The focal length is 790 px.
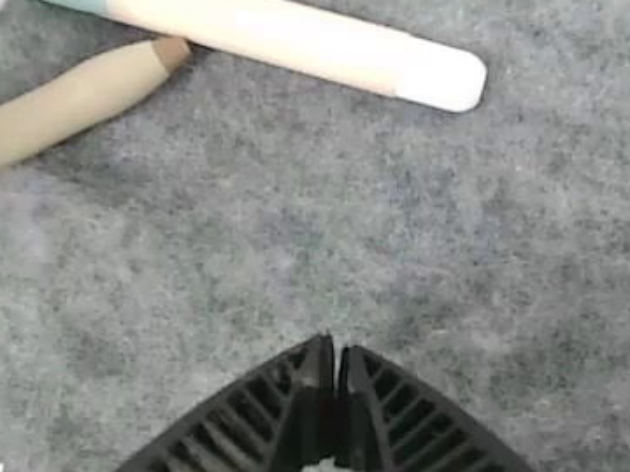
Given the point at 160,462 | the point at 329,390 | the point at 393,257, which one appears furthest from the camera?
the point at 393,257

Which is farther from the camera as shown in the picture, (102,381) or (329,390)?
(102,381)

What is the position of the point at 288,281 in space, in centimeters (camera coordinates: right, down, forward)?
(-0.5, 0.9, 14.8)

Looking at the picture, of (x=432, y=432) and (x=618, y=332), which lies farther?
(x=618, y=332)

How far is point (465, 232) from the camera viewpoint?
14.5 centimetres

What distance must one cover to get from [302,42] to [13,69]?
61 millimetres

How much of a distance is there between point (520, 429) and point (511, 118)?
58 millimetres

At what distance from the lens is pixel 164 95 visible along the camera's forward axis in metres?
0.160

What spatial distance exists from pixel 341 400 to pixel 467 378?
2.7 centimetres

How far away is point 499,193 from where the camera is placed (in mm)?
146

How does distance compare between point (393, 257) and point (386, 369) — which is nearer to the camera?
point (386, 369)

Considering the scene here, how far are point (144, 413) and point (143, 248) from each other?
0.101 feet

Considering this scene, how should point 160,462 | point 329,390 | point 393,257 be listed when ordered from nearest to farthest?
point 160,462
point 329,390
point 393,257

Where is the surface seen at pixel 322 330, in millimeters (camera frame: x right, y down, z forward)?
(1, 17, 145)

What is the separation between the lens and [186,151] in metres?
0.157

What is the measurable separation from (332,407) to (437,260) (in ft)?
0.120

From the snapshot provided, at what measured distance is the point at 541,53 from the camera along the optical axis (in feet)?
0.492

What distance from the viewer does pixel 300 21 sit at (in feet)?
0.493

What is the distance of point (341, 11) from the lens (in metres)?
0.158

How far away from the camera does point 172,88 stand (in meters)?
0.160

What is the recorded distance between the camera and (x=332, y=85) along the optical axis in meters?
0.156

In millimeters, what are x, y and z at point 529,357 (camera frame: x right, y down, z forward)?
(38, 22, 139)
